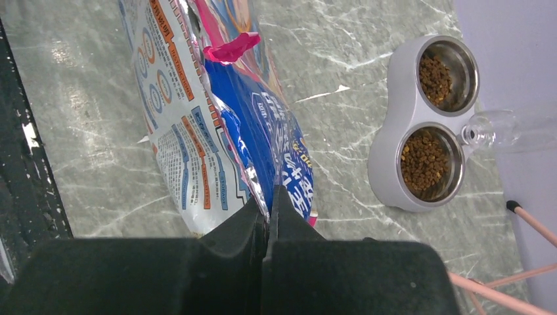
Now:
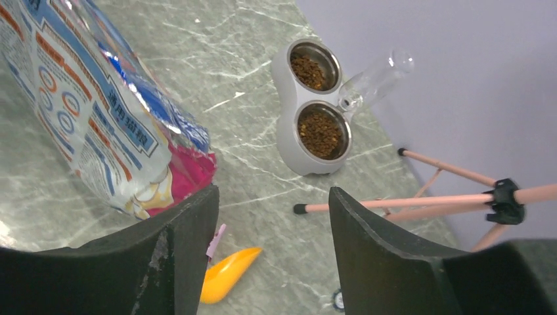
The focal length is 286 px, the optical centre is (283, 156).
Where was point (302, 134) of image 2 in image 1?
[402, 158]
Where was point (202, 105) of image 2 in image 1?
[297, 94]
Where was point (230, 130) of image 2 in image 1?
[320, 131]
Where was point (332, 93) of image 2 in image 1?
[457, 117]
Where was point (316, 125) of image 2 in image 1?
[423, 153]
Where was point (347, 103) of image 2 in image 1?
[473, 135]
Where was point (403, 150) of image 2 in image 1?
[515, 206]
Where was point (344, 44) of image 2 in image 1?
[493, 53]
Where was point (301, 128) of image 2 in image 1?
[403, 151]
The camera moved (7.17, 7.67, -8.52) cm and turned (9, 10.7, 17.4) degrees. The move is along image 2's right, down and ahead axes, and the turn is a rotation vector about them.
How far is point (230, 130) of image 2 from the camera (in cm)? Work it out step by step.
Same point in image 1: (320, 131)
Lens distortion: small
Without the rotation = (320, 131) rotated by (-9, -10.7, -17.4) degrees = (265, 174)
Parallax in y = 174 - 130 = 44 px
Pixels from centre = 174 - 156 = 18 px
Depth = (focal length × move down - pixels from centre × move ahead) / parallax = (286 × 7.67 - 18 × (-8.52)) / 44 = (2193.62 - (-153.36)) / 44 = 2346.98 / 44 = 53.3 cm
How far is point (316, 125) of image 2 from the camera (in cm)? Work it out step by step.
Same point in image 1: (423, 153)
Lens distortion: small
Without the rotation = (423, 153) rotated by (-9, -10.7, -17.4) degrees = (362, 165)
Parallax in x = 362 - 316 = 46 px
Pixels from centre = 362 - 283 = 79 px
Depth = (focal length × move right - pixels from centre × move ahead) / parallax = (286 × 7.17 - 79 × (-8.52)) / 46 = (2050.62 - (-673.08)) / 46 = 2723.7 / 46 = 59.2 cm
